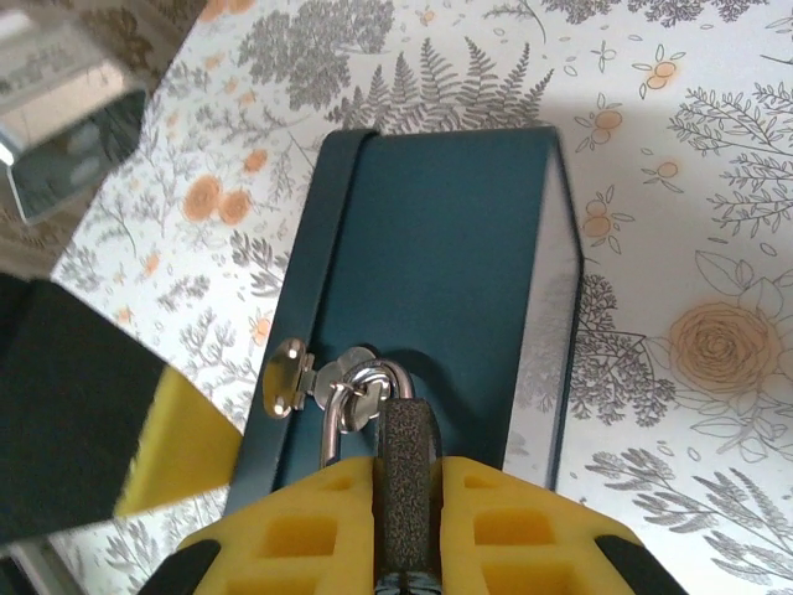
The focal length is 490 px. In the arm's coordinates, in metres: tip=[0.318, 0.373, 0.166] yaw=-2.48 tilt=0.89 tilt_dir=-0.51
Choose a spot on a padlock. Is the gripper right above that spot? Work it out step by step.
Padlock: pixel (408, 440)
Where the gripper would land: (545, 478)
Error right in the picture ≈ 0.009 m (measured in the arm's xy plane; from this camera angle, the point appears left of the landing spot)
Error up in the picture ≈ 0.006 m
Picture right, in the arm's axes = (cos(yaw), sin(yaw)) = (cos(-2.48), sin(-2.48)) = (-0.789, -0.614)
Picture up, in the arm's axes = (-sin(yaw), cos(yaw)) = (0.614, -0.789)
Move = error right × picture right + error up × picture up = 0.009 × (-0.789, -0.614) + 0.006 × (0.614, -0.789) = (-0.003, -0.010) m
Goal = tip + move = (0.318, 0.373) + (-0.003, -0.010) = (0.315, 0.363) m
Distance to move = √((-0.003)² + (-0.010)²) = 0.010 m
Lined up (within 0.02 m)? 0.010 < 0.02, so yes
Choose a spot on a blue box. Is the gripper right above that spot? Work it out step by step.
Blue box: pixel (459, 234)
Where the gripper would land: (545, 478)
Error right in the picture ≈ 0.008 m (measured in the arm's xy plane; from this camera angle, the point appears left of the landing spot)
Error up in the picture ≈ 0.062 m
Picture right, in the arm's axes = (cos(yaw), sin(yaw)) = (cos(-2.48), sin(-2.48)) = (-0.789, -0.614)
Picture up, in the arm's axes = (-sin(yaw), cos(yaw)) = (0.614, -0.789)
Move = error right × picture right + error up × picture up = 0.008 × (-0.789, -0.614) + 0.062 × (0.614, -0.789) = (0.032, -0.054) m
Goal = tip + move = (0.318, 0.373) + (0.032, -0.054) = (0.350, 0.319) m
Distance to move = √(0.032² + (-0.054)²) = 0.063 m
Lined up (within 0.02 m)? 0.063 ≥ 0.02, so no
